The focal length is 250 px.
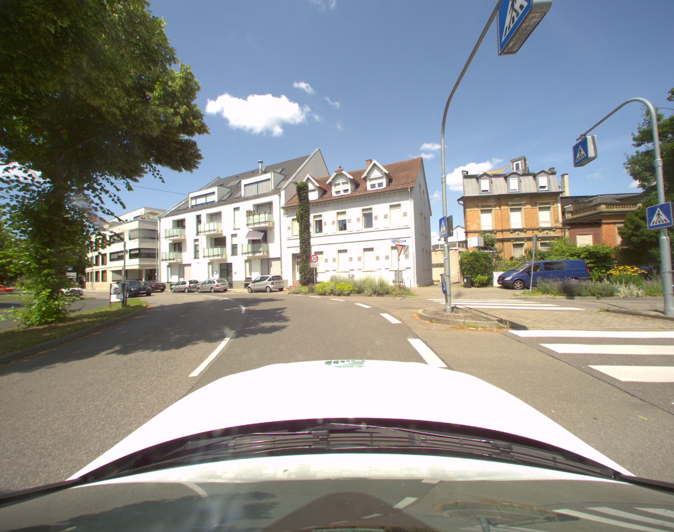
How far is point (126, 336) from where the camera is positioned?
644 centimetres

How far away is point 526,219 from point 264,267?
26.2 m

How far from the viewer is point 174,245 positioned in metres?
36.0

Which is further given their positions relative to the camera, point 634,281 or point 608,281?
point 608,281

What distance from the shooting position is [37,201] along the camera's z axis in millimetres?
8196

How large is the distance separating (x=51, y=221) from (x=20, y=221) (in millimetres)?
1442

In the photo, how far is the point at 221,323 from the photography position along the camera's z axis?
25.0ft

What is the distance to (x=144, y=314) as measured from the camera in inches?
420

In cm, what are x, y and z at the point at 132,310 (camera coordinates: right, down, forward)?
(-930, 201, 1123)

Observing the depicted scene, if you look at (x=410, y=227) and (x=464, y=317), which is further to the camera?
(x=410, y=227)

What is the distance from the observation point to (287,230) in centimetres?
2643

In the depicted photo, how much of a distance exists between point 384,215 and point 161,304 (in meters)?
17.5

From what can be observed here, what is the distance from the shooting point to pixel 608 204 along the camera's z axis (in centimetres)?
2241

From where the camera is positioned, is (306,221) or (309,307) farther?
(306,221)

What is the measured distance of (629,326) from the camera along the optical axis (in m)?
5.72

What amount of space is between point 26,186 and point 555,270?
24934 mm

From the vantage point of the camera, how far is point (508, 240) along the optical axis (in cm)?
2267

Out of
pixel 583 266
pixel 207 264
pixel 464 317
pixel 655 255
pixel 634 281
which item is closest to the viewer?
pixel 464 317

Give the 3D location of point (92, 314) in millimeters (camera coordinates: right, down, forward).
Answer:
(-10651, 2122, 10792)

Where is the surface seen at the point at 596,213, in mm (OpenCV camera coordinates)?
(22806, -4546, 22555)

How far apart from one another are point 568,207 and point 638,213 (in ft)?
20.8

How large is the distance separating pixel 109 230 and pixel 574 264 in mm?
24824

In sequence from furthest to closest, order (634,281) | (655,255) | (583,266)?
(655,255) > (583,266) > (634,281)
